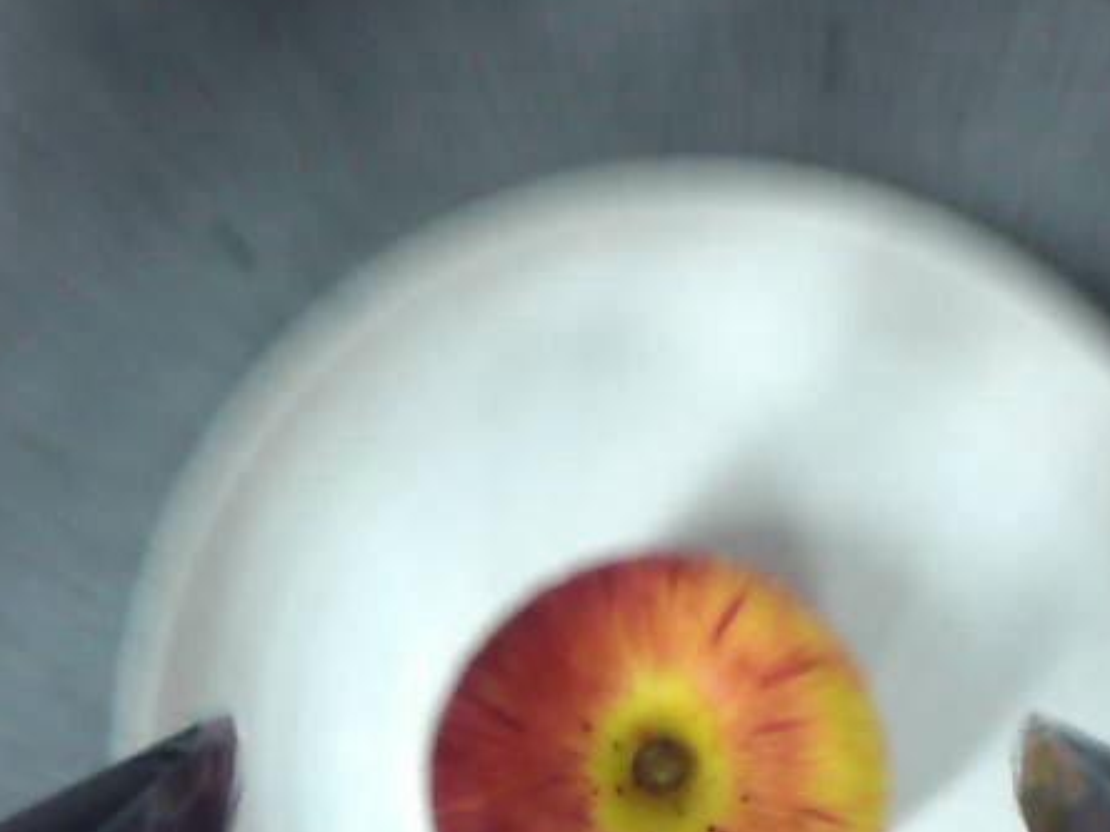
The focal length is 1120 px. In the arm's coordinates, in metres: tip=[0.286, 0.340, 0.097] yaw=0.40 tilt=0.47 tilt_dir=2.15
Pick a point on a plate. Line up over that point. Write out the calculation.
Plate: at (781, 368)
Going straight down, the gripper lands at: (646, 734)
Error right in the picture ~ 0.020 m
Error up in the picture ~ 0.062 m
Picture right, in the arm's axes = (cos(yaw), sin(yaw)) = (cos(0.40), sin(0.40)) = (0.921, 0.389)
Picture up, in the arm's axes = (-sin(yaw), cos(yaw)) = (-0.389, 0.921)
Move = error right * picture right + error up * picture up = 0.020 * (0.921, 0.389) + 0.062 * (-0.389, 0.921) = (-0.006, 0.065) m
Target = tip + move = (0.286, 0.340) + (-0.006, 0.065) = (0.280, 0.405) m
Length of the move = sqrt((-0.006)**2 + 0.065**2) = 0.065 m
Already lined up (within 0.02 m)? 0.065 >= 0.02, so no
